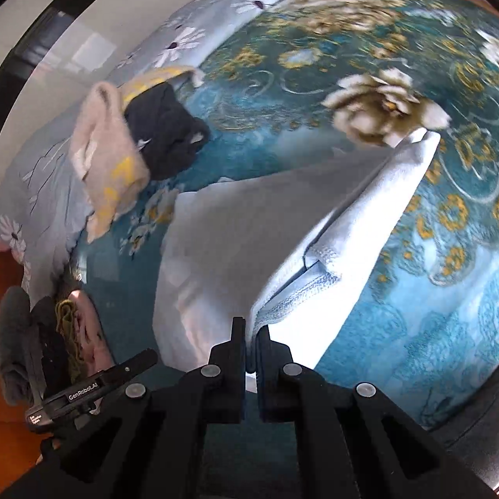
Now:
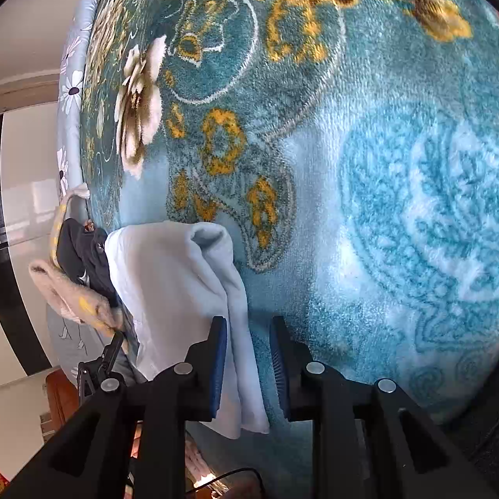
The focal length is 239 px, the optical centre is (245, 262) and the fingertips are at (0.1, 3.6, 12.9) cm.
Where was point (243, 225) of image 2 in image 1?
[439, 257]
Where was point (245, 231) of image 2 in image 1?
[439, 260]
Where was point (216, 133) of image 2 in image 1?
[454, 207]
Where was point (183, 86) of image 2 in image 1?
[450, 163]
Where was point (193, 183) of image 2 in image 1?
[423, 209]
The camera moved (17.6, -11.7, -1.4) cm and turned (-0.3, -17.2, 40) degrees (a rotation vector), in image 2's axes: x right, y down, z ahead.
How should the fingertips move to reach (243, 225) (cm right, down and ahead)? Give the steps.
Match in image 1: (439, 257)
Lens distortion: too large to triangulate
Depth by eye ~ 12.5 cm
Right of the camera = (x - centre x) * depth / focal length = (243 - 245) * 12.5 / 239 = -0.1 cm
Down from the camera = (y - centre y) * depth / focal length = (225 - 262) * 12.5 / 239 = -1.9 cm
Offset = (right, down, depth) - fingertips = (-0.1, -1.9, 12.5) - (0.1, 3.6, 12.9) = (-0.2, -5.5, -0.4) cm
If I closed now, would that point be between the fingertips? no
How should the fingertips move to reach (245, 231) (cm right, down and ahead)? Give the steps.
Match in image 1: (439, 260)
Lens distortion: too large to triangulate
Depth by eye ~ 12.5 cm
Right of the camera = (x - centre x) * depth / focal length = (245 - 245) * 12.5 / 239 = 0.0 cm
Down from the camera = (y - centre y) * depth / focal length = (231 - 262) * 12.5 / 239 = -1.6 cm
Offset = (right, down, depth) - fingertips = (0.0, -1.6, 12.5) - (0.1, 3.6, 12.9) = (-0.1, -5.2, -0.4) cm
If I closed now, would that point be between the fingertips? no
